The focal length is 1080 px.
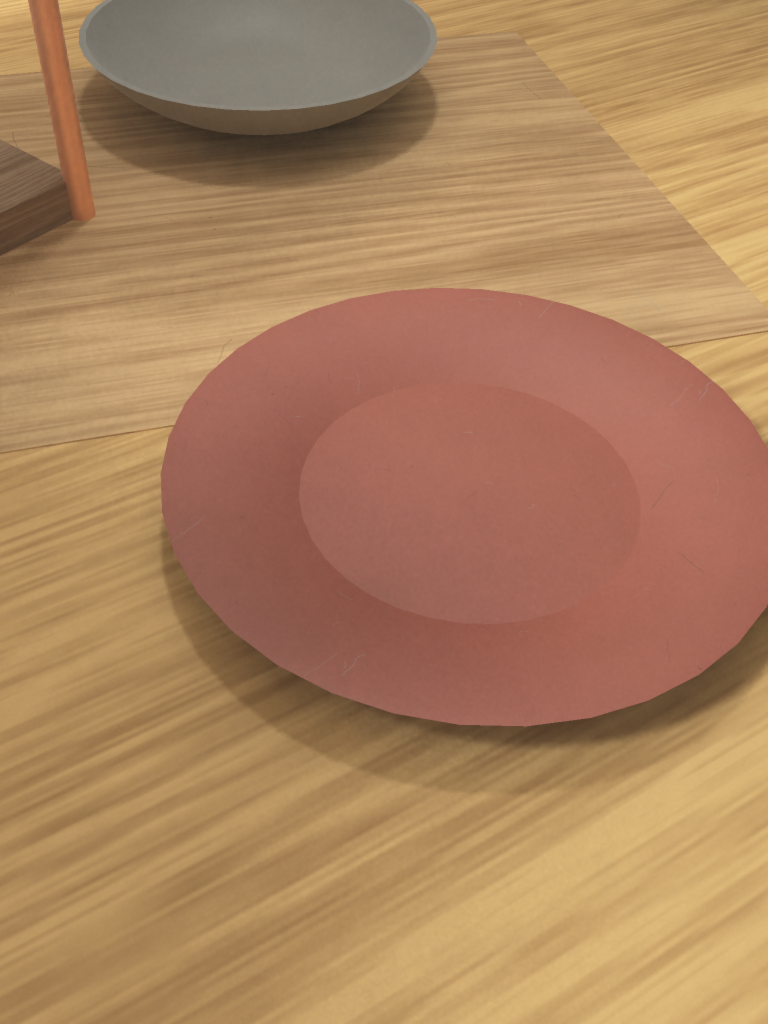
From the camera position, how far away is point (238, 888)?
23.4 cm

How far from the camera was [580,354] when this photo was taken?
35.2 cm

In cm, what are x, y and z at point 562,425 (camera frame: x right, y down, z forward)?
(5.6, -2.7, 33.8)

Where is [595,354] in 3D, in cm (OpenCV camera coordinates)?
(6.9, -5.1, 35.1)

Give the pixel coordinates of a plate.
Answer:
(471,506)

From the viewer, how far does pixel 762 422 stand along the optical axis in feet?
1.15

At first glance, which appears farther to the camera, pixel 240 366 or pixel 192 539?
pixel 240 366

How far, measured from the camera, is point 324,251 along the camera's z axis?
0.41 m

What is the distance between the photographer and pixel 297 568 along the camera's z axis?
0.940 ft

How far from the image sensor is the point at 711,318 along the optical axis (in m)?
0.39

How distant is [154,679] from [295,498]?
6.9cm

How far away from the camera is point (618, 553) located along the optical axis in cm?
30.1

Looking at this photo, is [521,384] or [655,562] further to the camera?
[521,384]

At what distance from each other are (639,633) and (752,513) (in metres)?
0.06

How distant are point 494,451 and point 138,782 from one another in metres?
0.14

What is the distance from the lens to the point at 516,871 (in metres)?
0.24

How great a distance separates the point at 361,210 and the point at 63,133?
4.56 inches
